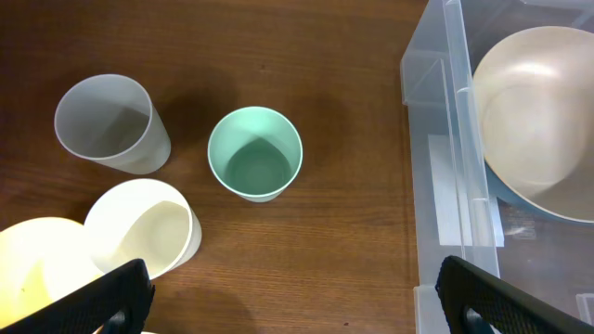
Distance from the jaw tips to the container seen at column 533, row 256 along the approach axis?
Roughly 17.4 centimetres
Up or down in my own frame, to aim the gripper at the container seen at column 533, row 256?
Down
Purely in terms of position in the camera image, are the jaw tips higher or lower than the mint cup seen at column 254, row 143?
Lower
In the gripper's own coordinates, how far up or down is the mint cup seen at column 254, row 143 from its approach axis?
4.3 centimetres down
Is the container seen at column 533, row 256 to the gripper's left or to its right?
Right
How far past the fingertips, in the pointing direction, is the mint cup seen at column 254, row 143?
Roughly 22.3 centimetres
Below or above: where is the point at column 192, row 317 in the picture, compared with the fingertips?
Below
